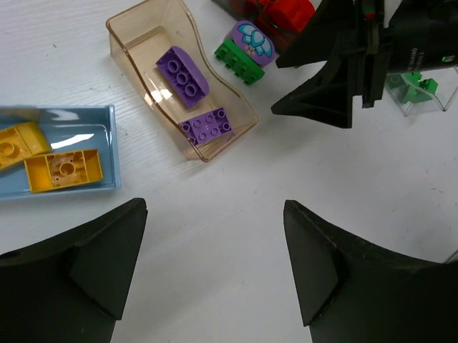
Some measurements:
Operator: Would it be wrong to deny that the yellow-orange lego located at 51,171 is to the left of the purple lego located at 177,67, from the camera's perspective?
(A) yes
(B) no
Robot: (A)
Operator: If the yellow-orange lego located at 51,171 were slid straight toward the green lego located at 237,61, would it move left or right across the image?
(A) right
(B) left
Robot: (A)
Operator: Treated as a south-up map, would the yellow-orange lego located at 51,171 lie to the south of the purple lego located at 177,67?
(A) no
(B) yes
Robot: (A)
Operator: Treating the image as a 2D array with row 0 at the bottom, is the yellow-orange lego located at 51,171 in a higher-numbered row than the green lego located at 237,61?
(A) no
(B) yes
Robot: (A)
